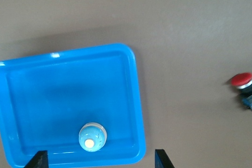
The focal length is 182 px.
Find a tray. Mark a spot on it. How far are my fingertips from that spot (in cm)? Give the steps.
Where the fingertips would meet: pixel (101, 153), depth ≈ 16.4 cm
Tray: pixel (32, 95), depth ≈ 42.3 cm
Ahead = object depth − fingertip depth = 42.3 − 16.4 = 25.9 cm
Right of the fingertips ≈ -17.8 cm
Down from the fingertips ≈ -3.9 cm
Straight-line distance = √(ahead² + right² + down²) = √(25.9² + (-17.8)² + (-3.9)²) = 31.7 cm
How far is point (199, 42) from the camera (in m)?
0.373
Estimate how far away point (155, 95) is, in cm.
39.9
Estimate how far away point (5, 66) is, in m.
0.385
